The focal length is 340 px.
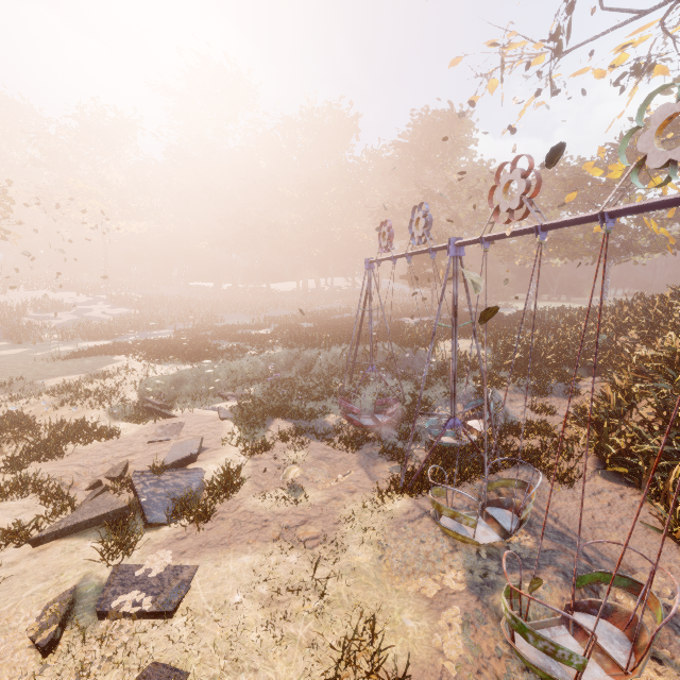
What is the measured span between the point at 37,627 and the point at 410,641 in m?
5.93

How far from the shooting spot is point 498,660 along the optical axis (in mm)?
5145

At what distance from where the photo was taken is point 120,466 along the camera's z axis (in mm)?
10188

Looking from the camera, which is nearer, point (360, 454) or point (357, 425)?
point (360, 454)

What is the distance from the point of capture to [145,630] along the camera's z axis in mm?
5375

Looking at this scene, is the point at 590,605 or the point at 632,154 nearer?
the point at 590,605

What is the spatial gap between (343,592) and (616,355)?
644 inches

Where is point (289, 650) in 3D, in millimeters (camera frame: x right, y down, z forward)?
(-746, 4595, 5027)

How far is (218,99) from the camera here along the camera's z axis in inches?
2296

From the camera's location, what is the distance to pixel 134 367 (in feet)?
65.8

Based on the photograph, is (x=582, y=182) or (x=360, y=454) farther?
(x=582, y=182)

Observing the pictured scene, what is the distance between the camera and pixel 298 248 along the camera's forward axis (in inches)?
2542

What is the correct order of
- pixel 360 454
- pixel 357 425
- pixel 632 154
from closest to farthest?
pixel 360 454 < pixel 357 425 < pixel 632 154

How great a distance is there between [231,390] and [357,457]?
9.30 metres

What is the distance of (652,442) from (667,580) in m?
4.03

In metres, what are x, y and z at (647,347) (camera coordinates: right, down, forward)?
(14.23, 0.37, 15.73)

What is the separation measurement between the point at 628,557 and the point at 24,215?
99.2 m

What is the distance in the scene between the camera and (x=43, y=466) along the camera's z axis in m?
10.3

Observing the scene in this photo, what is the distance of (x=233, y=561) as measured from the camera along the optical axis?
6.70 m

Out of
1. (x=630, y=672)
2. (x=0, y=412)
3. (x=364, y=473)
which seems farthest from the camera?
(x=0, y=412)

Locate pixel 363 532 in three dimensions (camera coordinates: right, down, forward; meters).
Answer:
(0.51, 4.11, 7.25)

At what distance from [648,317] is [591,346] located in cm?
304

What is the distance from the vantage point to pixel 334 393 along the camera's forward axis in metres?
16.1
